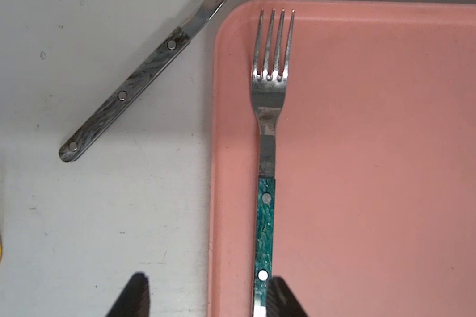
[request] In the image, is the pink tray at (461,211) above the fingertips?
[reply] Yes.
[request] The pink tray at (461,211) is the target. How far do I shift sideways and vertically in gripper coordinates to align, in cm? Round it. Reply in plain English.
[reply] To line the gripper up with the pink tray at (461,211) in its own frame, it should move 17 centimeters right and 6 centimeters down.
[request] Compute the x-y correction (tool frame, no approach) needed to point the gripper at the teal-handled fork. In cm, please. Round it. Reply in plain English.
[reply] Lining the jaws up with the teal-handled fork requires a translation of 4 centimeters right and 2 centimeters up.
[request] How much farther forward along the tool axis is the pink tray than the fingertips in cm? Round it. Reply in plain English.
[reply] The forward offset of the pink tray from the gripper's fingertips along the tool axis is 9 centimeters.
